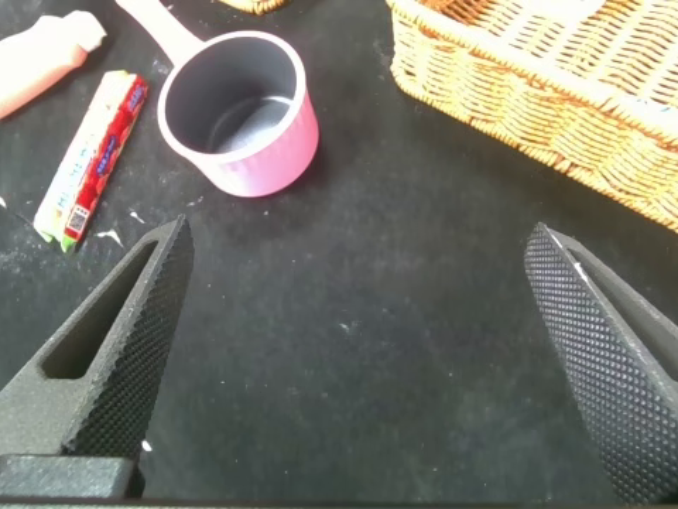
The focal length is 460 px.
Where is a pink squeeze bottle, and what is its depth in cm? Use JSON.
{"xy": [26, 64], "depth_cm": 34.9}
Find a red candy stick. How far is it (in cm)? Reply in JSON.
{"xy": [91, 156], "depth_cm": 31.3}
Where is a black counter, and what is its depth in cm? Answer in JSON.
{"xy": [414, 369], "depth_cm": 24.2}
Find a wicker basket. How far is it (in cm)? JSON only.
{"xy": [581, 85], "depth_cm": 19.8}
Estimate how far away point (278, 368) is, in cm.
25.8
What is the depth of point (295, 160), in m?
0.274
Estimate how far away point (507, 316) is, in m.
0.240
